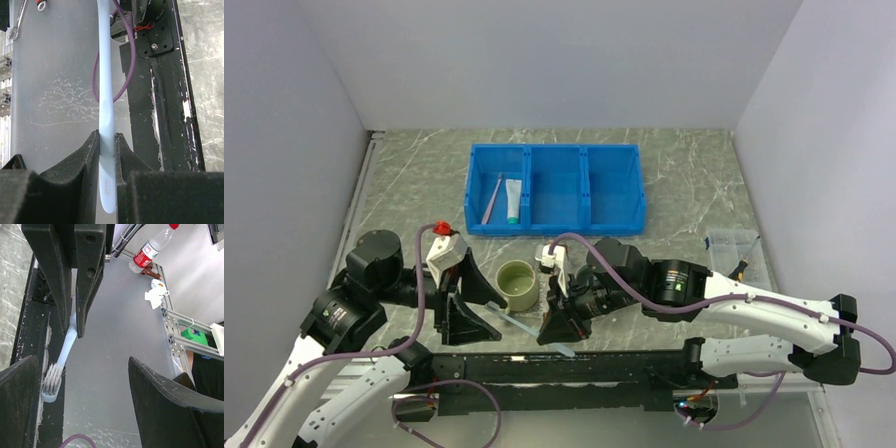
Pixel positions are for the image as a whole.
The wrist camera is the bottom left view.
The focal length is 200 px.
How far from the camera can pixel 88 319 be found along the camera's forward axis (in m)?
0.587

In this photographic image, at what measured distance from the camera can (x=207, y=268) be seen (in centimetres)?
121.4

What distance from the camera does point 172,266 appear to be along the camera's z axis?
3.767 feet

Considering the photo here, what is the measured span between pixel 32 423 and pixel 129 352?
0.339 meters

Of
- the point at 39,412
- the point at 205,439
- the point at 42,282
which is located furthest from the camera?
the point at 42,282

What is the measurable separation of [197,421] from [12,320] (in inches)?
18.86

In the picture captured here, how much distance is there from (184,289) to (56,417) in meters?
1.179

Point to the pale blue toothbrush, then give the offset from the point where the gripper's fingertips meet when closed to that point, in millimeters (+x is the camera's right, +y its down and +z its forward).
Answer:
(65,346), offset (-21, -9, 33)

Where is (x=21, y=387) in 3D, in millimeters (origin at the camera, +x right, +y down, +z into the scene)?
(-52, 29, 110)

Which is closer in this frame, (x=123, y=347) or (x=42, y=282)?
(x=42, y=282)

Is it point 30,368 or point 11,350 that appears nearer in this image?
point 30,368

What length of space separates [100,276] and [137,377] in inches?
5.27

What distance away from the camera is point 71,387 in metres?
0.458

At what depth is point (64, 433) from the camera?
0.403 m

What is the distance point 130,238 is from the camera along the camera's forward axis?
0.767m

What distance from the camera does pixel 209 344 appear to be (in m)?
0.915

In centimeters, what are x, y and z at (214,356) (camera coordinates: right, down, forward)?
(42.3, 8.4, 88.0)

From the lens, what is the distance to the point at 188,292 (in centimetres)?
136.8
